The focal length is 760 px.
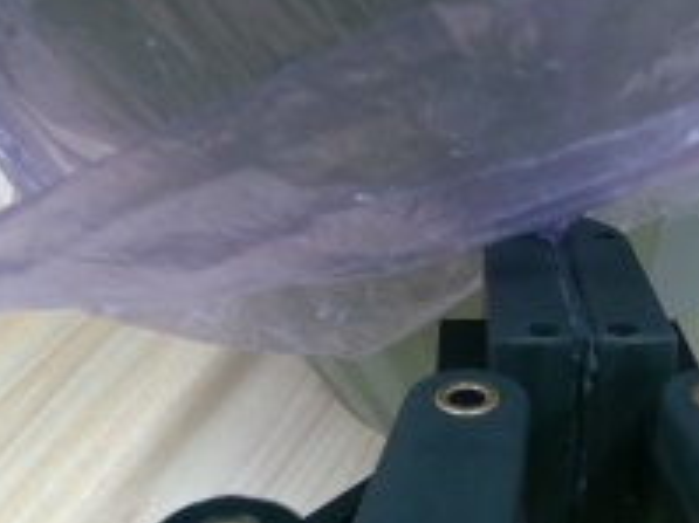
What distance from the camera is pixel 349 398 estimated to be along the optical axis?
213mm

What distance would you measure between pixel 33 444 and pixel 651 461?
0.710ft

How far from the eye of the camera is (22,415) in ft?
0.847

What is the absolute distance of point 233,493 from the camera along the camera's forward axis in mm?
220

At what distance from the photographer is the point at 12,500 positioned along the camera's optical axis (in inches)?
9.38

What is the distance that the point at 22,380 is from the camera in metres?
0.268

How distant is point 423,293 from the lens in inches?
5.32

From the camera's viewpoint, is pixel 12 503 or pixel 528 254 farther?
pixel 12 503

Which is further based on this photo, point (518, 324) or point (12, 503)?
point (12, 503)

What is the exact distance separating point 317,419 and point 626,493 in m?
0.150

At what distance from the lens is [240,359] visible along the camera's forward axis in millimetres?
249

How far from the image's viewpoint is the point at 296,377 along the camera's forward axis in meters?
0.239

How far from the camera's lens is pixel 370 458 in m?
0.214

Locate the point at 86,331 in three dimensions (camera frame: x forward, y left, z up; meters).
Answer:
(0.274, 0.086, -0.024)

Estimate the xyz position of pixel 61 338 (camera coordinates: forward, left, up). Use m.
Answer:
(0.275, 0.094, -0.026)

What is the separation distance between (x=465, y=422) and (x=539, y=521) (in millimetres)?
24

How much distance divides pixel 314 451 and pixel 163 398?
5.5 centimetres

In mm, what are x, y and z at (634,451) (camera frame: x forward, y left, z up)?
(82, -32, -22)
